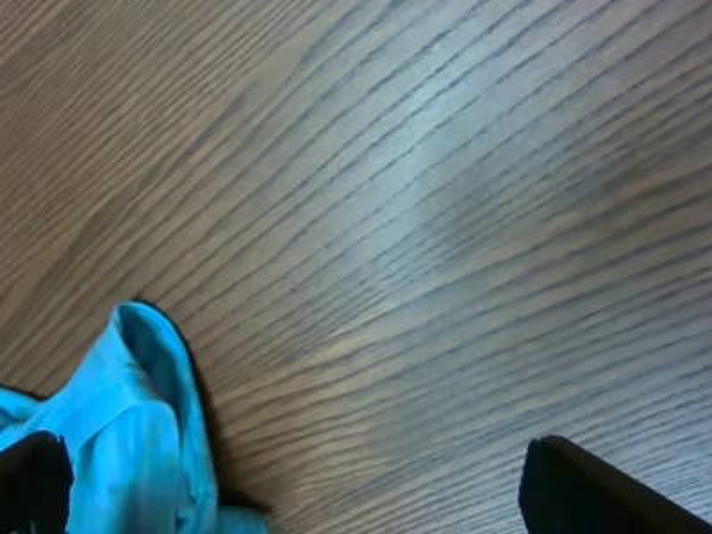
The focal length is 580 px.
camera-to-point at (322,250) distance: 11 inches
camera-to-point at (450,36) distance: 9 inches
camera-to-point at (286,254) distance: 11 inches
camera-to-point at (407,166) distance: 10 inches
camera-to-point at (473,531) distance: 11 inches
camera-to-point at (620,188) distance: 9 inches
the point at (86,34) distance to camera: 11 inches
